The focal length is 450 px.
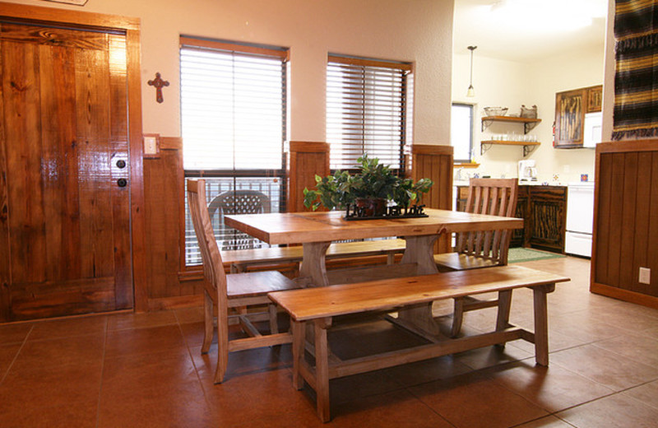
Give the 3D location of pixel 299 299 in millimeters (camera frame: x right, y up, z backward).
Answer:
(-127, -370, -1971)

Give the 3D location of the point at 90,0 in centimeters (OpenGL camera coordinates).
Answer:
(-160, 143, -304)

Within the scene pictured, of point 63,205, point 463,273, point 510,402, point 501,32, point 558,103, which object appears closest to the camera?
point 510,402

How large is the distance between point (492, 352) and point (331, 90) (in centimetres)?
244

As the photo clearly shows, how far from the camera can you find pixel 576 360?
2482 mm

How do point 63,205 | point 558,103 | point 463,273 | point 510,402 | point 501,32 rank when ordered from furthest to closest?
point 558,103, point 501,32, point 63,205, point 463,273, point 510,402

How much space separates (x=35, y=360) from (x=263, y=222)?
1453mm

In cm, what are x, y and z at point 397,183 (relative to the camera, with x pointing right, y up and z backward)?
(39, 17, -257)

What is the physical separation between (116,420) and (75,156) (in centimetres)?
198

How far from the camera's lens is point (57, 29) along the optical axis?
9.92 feet

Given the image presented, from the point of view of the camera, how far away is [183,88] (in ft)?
11.1

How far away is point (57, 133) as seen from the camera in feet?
10.1

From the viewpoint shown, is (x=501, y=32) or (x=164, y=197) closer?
(x=164, y=197)

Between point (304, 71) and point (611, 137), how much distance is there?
2608 millimetres

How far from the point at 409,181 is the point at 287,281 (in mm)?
897

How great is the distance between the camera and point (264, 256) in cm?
305

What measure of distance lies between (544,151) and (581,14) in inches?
96.4

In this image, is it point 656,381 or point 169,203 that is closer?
point 656,381

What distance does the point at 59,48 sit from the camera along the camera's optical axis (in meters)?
3.04

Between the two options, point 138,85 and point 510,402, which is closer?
point 510,402

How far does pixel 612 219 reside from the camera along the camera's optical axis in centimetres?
378

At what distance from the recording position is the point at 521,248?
6250mm

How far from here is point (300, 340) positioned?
2.16 m
